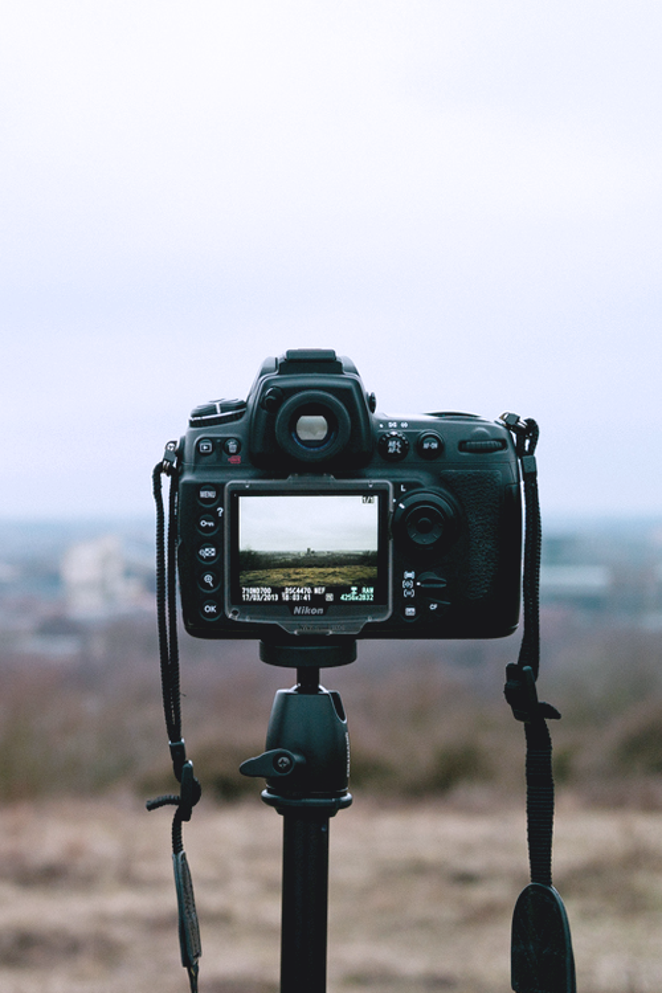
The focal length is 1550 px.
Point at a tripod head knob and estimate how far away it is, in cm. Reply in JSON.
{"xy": [273, 764], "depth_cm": 66.5}
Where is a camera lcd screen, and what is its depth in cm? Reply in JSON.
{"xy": [310, 554], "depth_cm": 65.7}
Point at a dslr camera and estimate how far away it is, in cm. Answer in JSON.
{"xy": [344, 514], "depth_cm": 65.9}
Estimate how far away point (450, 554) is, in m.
0.67
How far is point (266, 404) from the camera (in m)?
0.66
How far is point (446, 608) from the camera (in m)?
0.67
